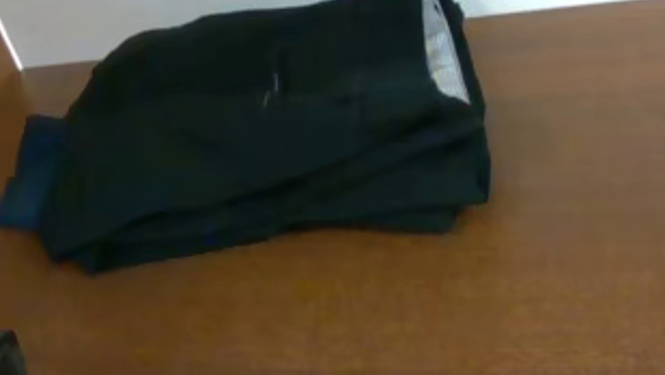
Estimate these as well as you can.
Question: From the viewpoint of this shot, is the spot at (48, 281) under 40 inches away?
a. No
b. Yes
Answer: b

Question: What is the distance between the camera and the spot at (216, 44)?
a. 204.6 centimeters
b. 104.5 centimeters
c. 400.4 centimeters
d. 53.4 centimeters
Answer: d

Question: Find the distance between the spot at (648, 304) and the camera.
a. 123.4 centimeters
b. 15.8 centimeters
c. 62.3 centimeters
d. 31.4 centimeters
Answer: d

